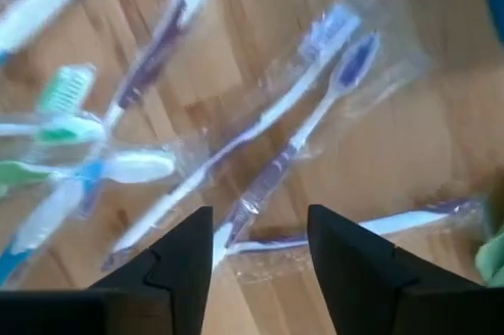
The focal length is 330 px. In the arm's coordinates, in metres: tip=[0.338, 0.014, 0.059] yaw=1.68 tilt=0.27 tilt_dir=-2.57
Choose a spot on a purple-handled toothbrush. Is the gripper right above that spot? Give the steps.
Purple-handled toothbrush: pixel (281, 169)
Where the gripper would land: (270, 184)
Error right in the picture: about 0.006 m
Error up in the picture: about 0.008 m
Picture right, in the arm's axes = (cos(yaw), sin(yaw)) = (cos(1.68), sin(1.68)) = (-0.109, 0.994)
Picture up, in the arm's axes = (-sin(yaw), cos(yaw)) = (-0.994, -0.109)
Move = error right * picture right + error up * picture up = 0.006 * (-0.109, 0.994) + 0.008 * (-0.994, -0.109) = (-0.009, 0.005) m
Goal = tip + move = (0.338, 0.014) + (-0.009, 0.005) = (0.329, 0.019) m
Length of the move = sqrt((-0.009)^2 + 0.005^2) = 0.010 m
Lined up (within 0.02 m)? 0.010 < 0.02, so yes
